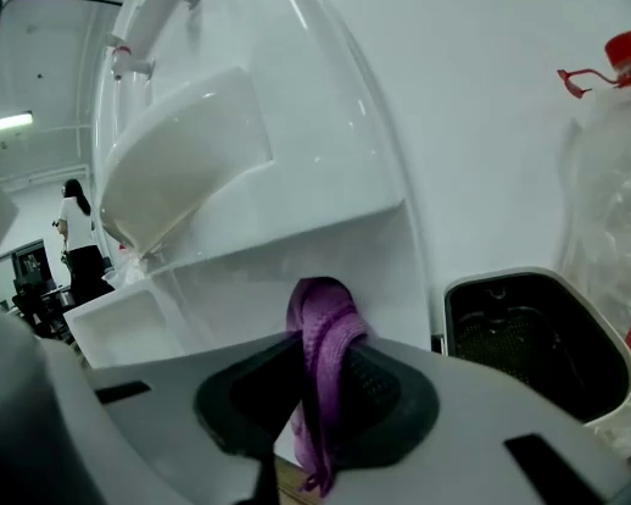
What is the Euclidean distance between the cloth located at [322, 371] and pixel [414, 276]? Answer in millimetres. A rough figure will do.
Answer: Looks like 203 millimetres.
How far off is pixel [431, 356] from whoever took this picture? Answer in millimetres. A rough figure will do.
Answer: It's roughly 65 millimetres from the lens.
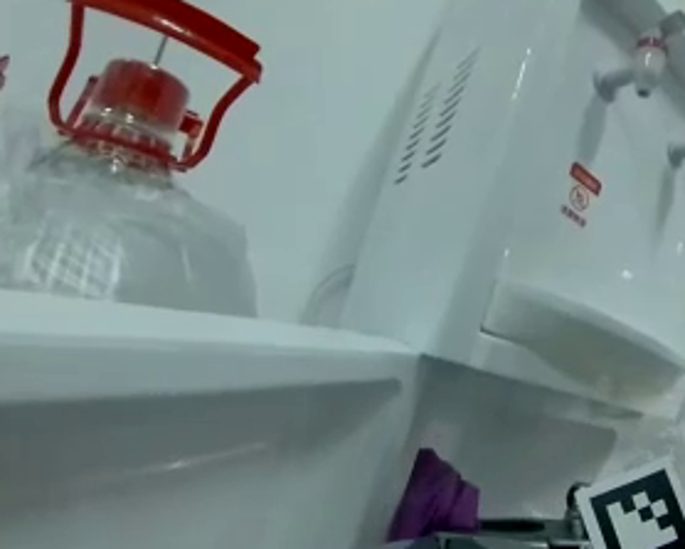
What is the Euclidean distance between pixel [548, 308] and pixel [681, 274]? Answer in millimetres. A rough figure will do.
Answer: Looks like 212 millimetres.
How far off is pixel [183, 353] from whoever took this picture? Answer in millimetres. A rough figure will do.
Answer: It's roughly 98 millimetres from the lens.
